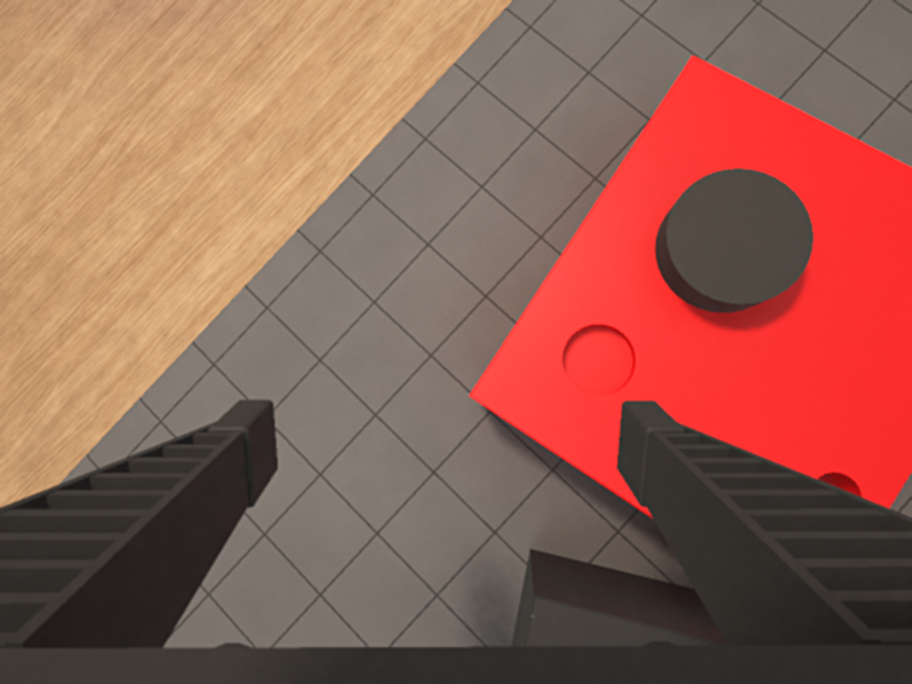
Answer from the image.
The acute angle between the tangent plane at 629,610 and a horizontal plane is 90 deg.
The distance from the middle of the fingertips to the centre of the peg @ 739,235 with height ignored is 12 centimeters.
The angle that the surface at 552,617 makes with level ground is 0 deg.
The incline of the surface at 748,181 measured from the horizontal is 0 deg.
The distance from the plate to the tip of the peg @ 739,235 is 2 centimeters.
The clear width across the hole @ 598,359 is 3 centimeters.
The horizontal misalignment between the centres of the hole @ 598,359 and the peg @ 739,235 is 7 centimeters.
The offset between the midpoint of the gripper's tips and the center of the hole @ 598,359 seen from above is 5 centimeters.
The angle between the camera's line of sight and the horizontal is 81 deg.
